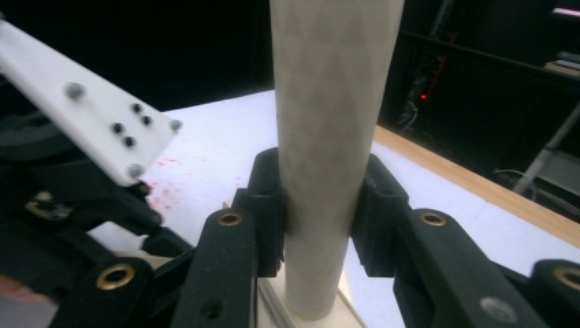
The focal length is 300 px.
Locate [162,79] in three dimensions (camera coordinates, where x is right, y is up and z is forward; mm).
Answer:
(-458, 307, 1068)

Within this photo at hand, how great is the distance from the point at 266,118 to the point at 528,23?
5.257ft

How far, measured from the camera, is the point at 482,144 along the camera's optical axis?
1543 millimetres

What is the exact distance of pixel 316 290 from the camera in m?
0.109

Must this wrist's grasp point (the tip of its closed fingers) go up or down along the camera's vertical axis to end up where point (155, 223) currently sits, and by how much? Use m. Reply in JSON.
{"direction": "down", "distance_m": 0.030}

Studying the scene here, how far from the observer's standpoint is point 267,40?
1306 millimetres

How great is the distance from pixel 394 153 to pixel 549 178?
4.384 feet

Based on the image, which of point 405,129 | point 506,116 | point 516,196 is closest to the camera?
point 516,196

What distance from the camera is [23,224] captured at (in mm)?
127

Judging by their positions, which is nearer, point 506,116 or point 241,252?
point 241,252

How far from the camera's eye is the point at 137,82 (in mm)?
1011

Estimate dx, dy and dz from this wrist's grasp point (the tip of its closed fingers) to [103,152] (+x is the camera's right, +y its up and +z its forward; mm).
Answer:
(-80, 13, 0)

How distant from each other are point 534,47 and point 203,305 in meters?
1.881

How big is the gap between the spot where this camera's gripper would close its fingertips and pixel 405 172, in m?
0.316

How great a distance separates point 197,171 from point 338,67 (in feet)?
0.972

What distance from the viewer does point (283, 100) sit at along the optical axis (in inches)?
2.70

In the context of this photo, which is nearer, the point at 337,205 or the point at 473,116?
the point at 337,205

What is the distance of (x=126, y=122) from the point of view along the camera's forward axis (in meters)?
0.129

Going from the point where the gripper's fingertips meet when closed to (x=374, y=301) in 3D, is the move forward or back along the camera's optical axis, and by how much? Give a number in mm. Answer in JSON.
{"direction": "forward", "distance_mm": 116}

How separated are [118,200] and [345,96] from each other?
6.45 inches

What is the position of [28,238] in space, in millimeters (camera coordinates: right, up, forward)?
(-113, -32, 127)

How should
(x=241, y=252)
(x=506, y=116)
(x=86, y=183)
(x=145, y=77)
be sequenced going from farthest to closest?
(x=506, y=116) > (x=145, y=77) > (x=86, y=183) > (x=241, y=252)

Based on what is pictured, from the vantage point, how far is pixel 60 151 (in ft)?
0.389

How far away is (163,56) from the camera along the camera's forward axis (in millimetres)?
1032

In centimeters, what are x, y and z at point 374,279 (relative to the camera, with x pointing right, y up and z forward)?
(7.1, -9.5, 24.6)

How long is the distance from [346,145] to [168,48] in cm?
112.8
